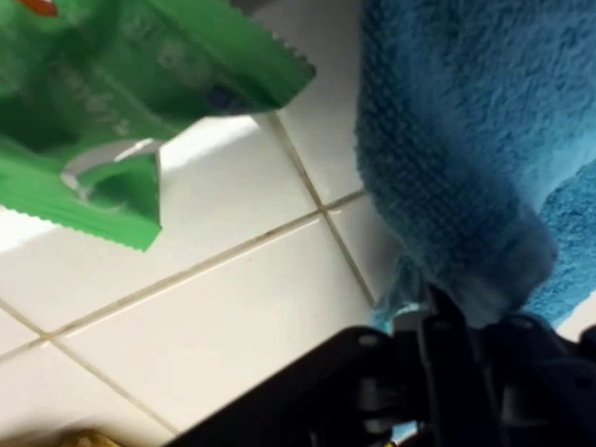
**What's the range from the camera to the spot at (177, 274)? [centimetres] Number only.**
19.9

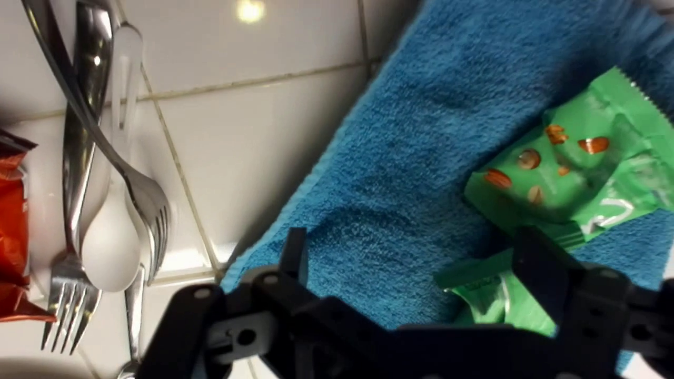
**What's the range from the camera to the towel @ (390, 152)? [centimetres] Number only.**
20.9

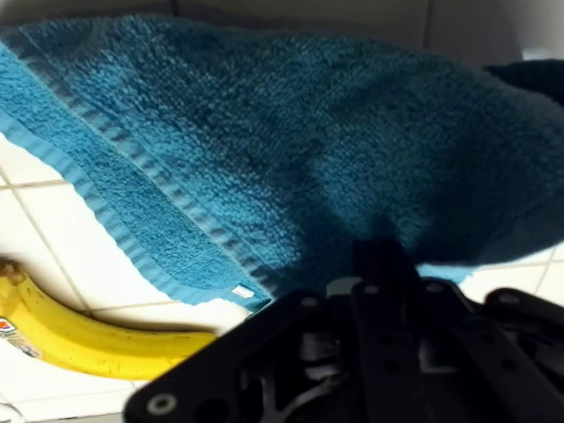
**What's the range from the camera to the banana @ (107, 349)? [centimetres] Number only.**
31.6

